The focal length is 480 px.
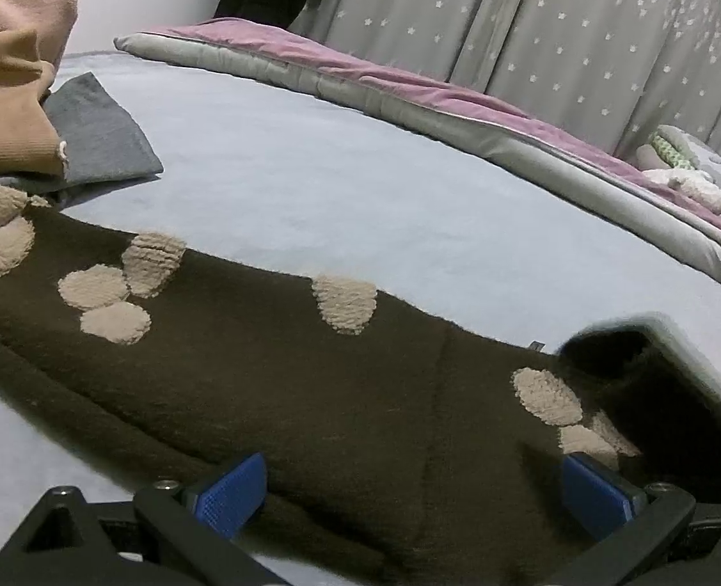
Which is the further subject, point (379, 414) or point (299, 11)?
point (299, 11)

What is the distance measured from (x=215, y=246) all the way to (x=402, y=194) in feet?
0.915

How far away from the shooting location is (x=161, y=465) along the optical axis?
0.154 meters

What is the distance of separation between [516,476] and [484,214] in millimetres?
436

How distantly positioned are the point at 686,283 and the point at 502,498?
0.711 m

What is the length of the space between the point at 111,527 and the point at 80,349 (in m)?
0.123

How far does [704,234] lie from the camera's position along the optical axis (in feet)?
2.648

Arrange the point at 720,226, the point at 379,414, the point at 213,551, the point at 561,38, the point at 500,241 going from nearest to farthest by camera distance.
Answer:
1. the point at 213,551
2. the point at 379,414
3. the point at 500,241
4. the point at 720,226
5. the point at 561,38

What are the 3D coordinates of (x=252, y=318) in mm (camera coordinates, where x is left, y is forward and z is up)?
(54, 236, -12)

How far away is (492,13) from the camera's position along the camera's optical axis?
1952 millimetres

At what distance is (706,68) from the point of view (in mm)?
1754

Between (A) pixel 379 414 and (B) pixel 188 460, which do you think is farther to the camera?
(A) pixel 379 414

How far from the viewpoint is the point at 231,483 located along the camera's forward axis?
0.350 ft

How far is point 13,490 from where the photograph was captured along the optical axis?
13.1 centimetres

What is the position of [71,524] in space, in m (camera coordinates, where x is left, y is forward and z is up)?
(0.060, 0.075, -0.044)

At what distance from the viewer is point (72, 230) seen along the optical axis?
25.7cm

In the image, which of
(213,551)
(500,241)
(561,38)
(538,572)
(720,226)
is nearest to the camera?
(213,551)

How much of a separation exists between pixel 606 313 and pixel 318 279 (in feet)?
1.048

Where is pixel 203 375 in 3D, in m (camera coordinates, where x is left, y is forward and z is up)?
(0.066, 0.190, -0.033)

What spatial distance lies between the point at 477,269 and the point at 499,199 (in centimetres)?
29.6

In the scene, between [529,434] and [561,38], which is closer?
[529,434]

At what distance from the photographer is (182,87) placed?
2.535 feet

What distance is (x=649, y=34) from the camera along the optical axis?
176.1 cm
